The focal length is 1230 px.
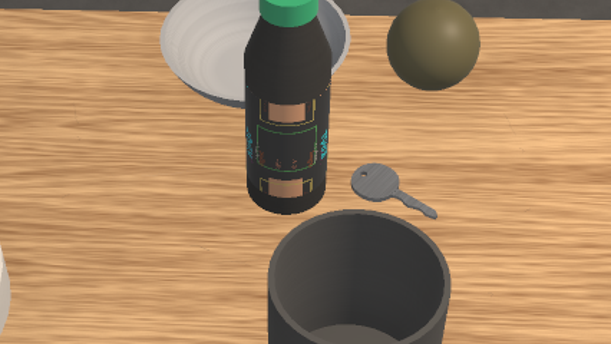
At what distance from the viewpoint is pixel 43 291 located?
2.190 feet

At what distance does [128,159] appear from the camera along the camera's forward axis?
2.416 ft

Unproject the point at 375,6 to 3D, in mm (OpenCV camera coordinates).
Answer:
(124, -296, 2234)

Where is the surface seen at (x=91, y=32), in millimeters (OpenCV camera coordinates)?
(-142, -93, 815)

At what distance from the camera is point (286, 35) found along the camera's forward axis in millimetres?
622

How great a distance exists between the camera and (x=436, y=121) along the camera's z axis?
0.763 meters

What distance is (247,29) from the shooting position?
2.654 feet

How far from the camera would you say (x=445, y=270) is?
56.5 cm

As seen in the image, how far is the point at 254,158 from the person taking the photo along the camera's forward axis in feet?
2.252

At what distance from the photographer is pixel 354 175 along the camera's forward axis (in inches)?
28.61

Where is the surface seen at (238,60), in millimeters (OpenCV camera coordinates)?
(-43, -71, 792)

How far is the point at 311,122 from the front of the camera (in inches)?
25.99
